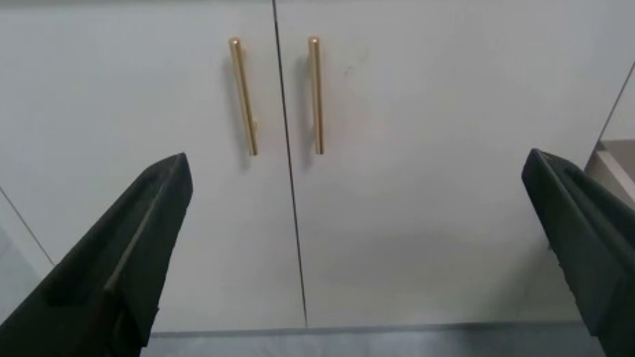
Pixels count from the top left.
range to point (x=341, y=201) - 63.6cm.
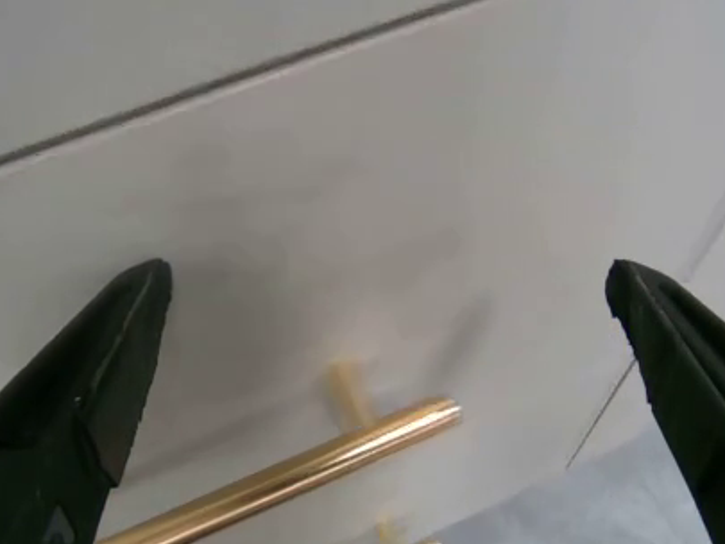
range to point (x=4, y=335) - 14.2cm.
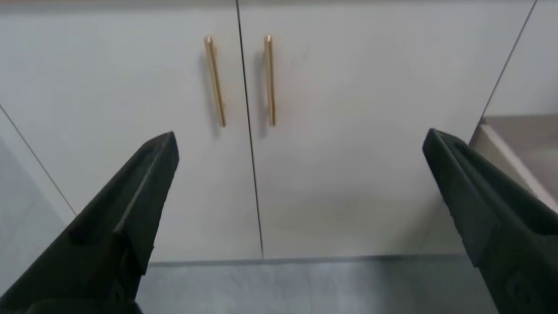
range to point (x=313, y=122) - 56.5cm.
